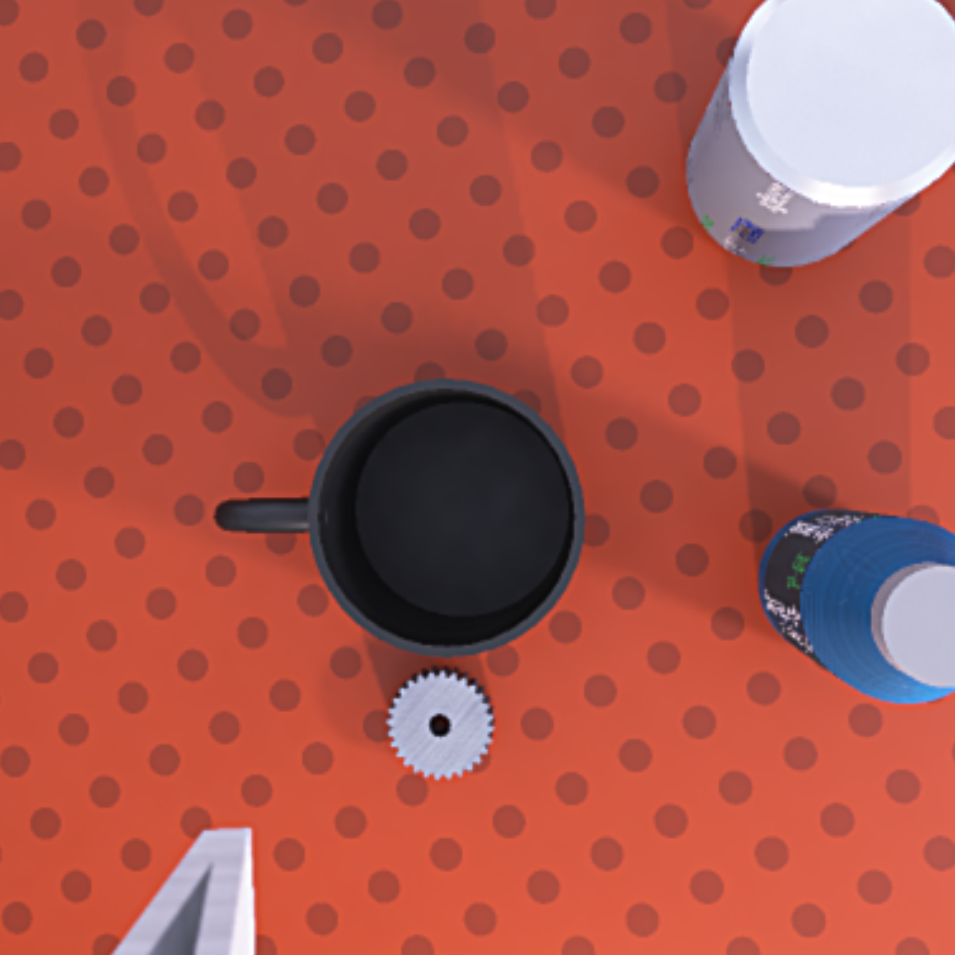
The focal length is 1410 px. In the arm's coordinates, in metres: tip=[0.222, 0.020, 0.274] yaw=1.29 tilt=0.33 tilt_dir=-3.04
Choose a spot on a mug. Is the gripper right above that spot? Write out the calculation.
Mug: pixel (438, 516)
Spot straight below the gripper: (586, 575)
Gap right in the picture: about -0.051 m
Gap up in the picture: about 0.022 m
Picture right, in the arm's axes = (cos(yaw), sin(yaw)) = (cos(1.29), sin(1.29)) = (0.277, 0.961)
Picture up, in the arm's axes = (-sin(yaw), cos(yaw)) = (-0.961, 0.277)
Move = gap right * picture right + gap up * picture up = -0.051 * (0.277, 0.961) + 0.022 * (-0.961, 0.277) = (-0.035, -0.043) m
Goal = tip + move = (0.222, 0.020) + (-0.035, -0.043) = (0.187, -0.023) m
Length of the move = sqrt((-0.035)^2 + (-0.043)^2) = 0.055 m
Lined up (within 0.02 m)? 0.055 >= 0.02, so no
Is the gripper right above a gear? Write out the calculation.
Gear: pixel (435, 740)
Spot straight below the gripper: (586, 575)
Gap right in the picture: about -0.052 m
Gap up in the picture: about -0.054 m
Picture right, in the arm's axes = (cos(yaw), sin(yaw)) = (cos(1.29), sin(1.29)) = (0.277, 0.961)
Picture up, in the arm's axes = (-sin(yaw), cos(yaw)) = (-0.961, 0.277)
Move = gap right * picture right + gap up * picture up = -0.052 * (0.277, 0.961) + (-0.054) * (-0.961, 0.277) = (0.037, -0.065) m
Goal = tip + move = (0.222, 0.020) + (0.037, -0.065) = (0.259, -0.045) m
Length of the move = sqrt(0.037^2 + (-0.065)^2) = 0.075 m
Lined up (within 0.02 m)? 0.075 >= 0.02, so no
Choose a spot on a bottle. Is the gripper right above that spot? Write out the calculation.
Bottle: pixel (882, 603)
Spot straight below the gripper: (586, 575)
Gap right in the picture: about 0.070 m
Gap up in the picture: about 0.002 m
Picture right, in the arm's axes = (cos(yaw), sin(yaw)) = (cos(1.29), sin(1.29)) = (0.277, 0.961)
Picture up, in the arm's axes = (-sin(yaw), cos(yaw)) = (-0.961, 0.277)
Move = gap right * picture right + gap up * picture up = 0.070 * (0.277, 0.961) + 0.002 * (-0.961, 0.277) = (0.017, 0.068) m
Goal = tip + move = (0.222, 0.020) + (0.017, 0.068) = (0.239, 0.088) m
Length of the move = sqrt(0.017^2 + 0.068^2) = 0.070 m
Lined up (within 0.02 m)? 0.070 >= 0.02, so no
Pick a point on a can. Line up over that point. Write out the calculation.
Can: pixel (834, 113)
Spot straight below the gripper: (586, 575)
Gap right in the picture: about 0.065 m
Gap up in the picture: about 0.130 m
Picture right, in the arm's axes = (cos(yaw), sin(yaw)) = (cos(1.29), sin(1.29)) = (0.277, 0.961)
Picture up, in the arm's axes = (-sin(yaw), cos(yaw)) = (-0.961, 0.277)
Move = gap right * picture right + gap up * picture up = 0.065 * (0.277, 0.961) + 0.130 * (-0.961, 0.277) = (-0.107, 0.098) m
Goal = tip + move = (0.222, 0.020) + (-0.107, 0.098) = (0.115, 0.118) m
Length of the move = sqrt((-0.107)^2 + 0.098^2) = 0.145 m
Lined up already (within 0.02 m)? 0.145 >= 0.02, so no
